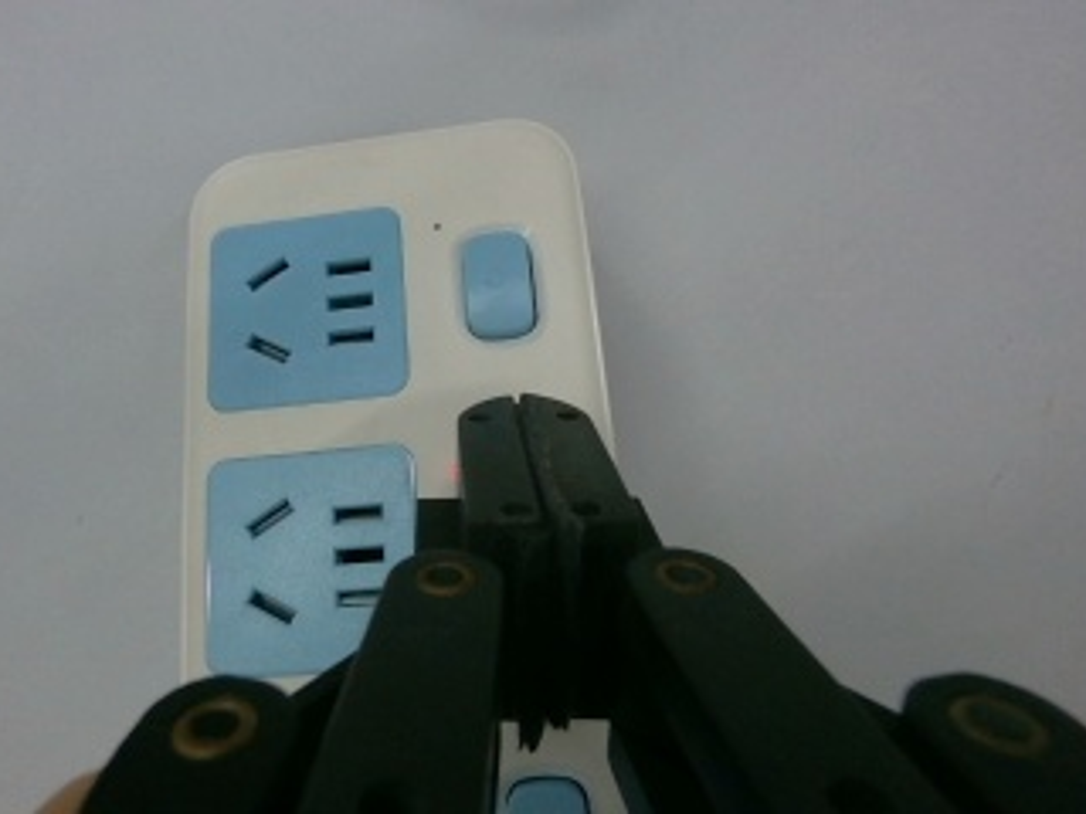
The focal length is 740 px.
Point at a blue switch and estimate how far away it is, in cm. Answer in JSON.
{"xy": [500, 300], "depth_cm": 12.0}
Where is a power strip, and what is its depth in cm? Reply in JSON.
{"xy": [391, 273], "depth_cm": 12.5}
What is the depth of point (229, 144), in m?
0.171
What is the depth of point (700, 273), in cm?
15.0
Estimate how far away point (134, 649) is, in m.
0.144
